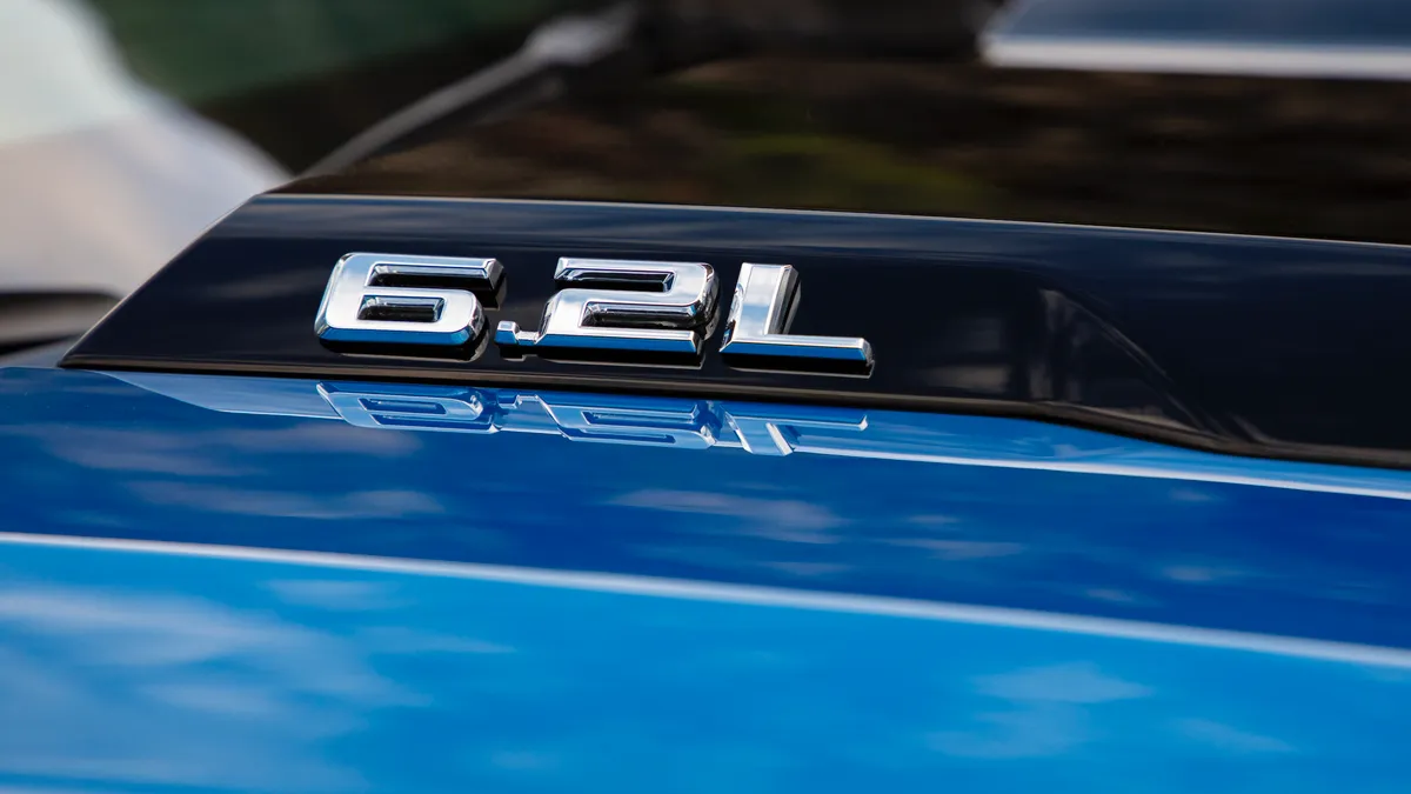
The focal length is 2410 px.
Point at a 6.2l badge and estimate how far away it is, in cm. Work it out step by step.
Pixel: (573, 308)
Opposite edges: (323, 295), (869, 346)
Span in pixels = sqrt((869 - 323)^2 + (346 - 295)^2) = 548 px
Physical span ≈ 10.8 cm
Distance from the camera = focal length * physical span / span in pixels = 2410 * 10.8 / 548 = 47.5 cm
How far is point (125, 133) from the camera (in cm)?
58.9
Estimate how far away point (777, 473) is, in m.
0.434
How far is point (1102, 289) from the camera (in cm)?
47.3
